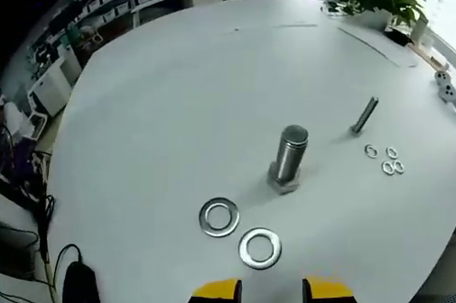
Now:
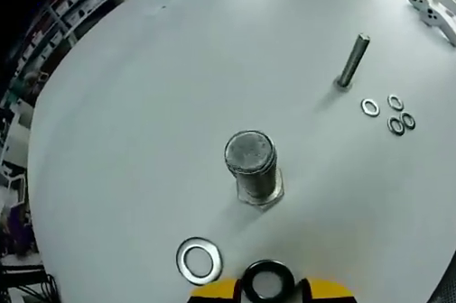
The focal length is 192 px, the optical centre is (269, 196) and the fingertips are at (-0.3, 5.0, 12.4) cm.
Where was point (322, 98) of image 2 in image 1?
[338, 136]
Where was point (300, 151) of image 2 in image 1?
[315, 166]
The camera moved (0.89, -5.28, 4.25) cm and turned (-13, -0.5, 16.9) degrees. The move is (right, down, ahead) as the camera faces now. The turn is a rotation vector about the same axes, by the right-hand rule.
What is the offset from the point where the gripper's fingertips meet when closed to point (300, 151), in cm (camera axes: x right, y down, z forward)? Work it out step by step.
Match in image 1: (315, 166)
Lens distortion: small
With the camera's turn undone = (315, 166) rotated by (13, 0.5, -16.9) degrees = (302, 106)
Shift in y = 106 − 151 = -45 px
Pixels from centre = 106 − 196 = -90 px
Depth = (focal length × move down − pixels from centre × move ahead) / shift = (192 × (-5.28) − (-90) × 4.25) / (-45) = (-1013.76 − (-382.5)) / (-45) = -631.26 / (-45) = 14.0 cm
Right of the camera = (x − centre x) × depth / focal length = (300 − 269) × 14.0 / 192 = 2.3 cm
Down from the camera = (y − centre y) × depth / focal length = (151 − 196) × 14.0 / 192 = -3.3 cm
Offset = (right, down, depth) − fingertips = (2.3, -3.3, 14.0) − (-0.3, 5.0, 12.4) = (2.6, -8.3, 1.6) cm
Between the fingers? no
